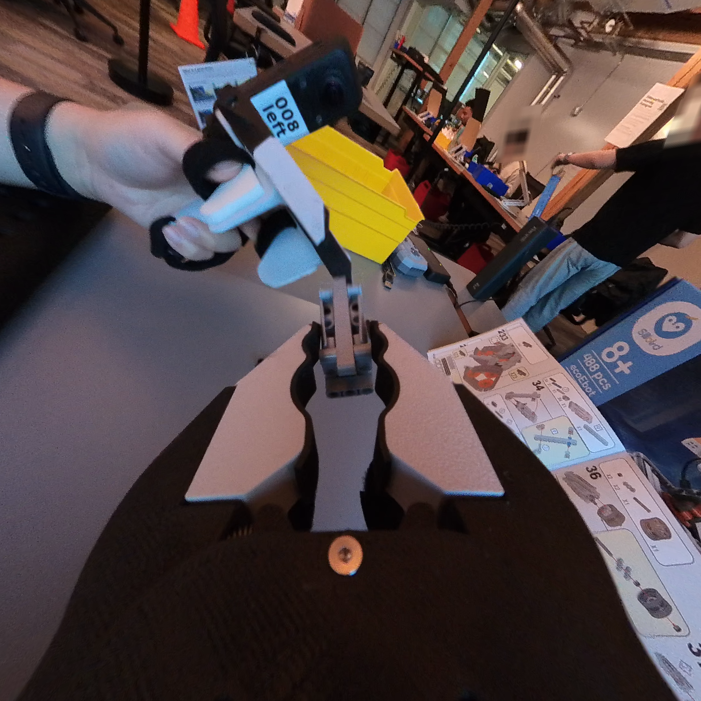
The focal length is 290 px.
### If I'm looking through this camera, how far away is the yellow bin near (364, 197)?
414 millimetres

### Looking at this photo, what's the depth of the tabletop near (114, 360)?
203 millimetres

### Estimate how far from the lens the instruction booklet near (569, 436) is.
254 millimetres

